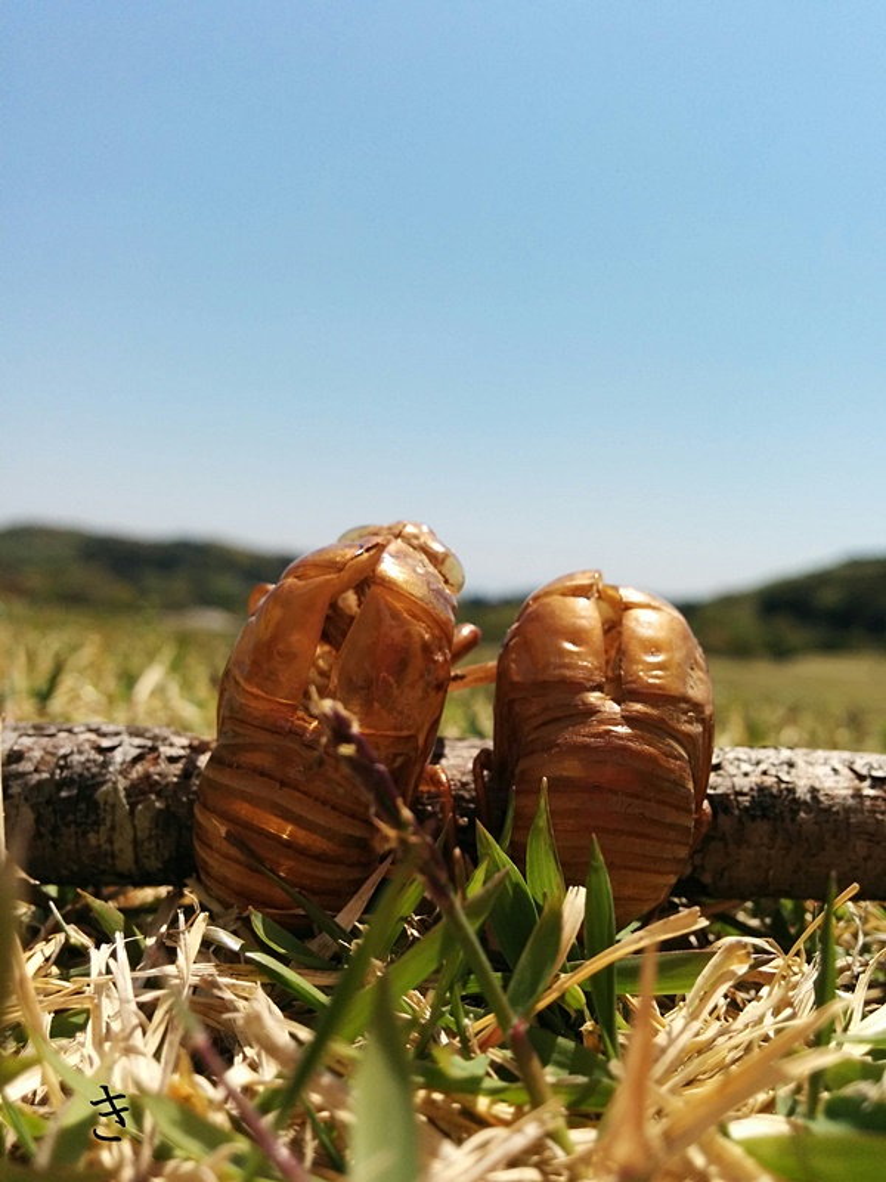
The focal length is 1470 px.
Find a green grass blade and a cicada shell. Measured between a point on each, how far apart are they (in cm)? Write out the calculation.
Green grass blade: at (824, 986), depth ≈ 9.7 cm
Cicada shell: at (275, 735), depth ≈ 10.9 cm
Difference across the image ≈ 4.1 cm
Depth difference = 10.9 - 9.7 = 1.2 cm
Total distance = sqrt(difference across the image^2 + depth difference^2) = sqrt(4.1^2 + 1.2^2) = 4.3 cm
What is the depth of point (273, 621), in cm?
11.0
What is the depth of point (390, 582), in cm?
11.0
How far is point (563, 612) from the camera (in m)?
0.116
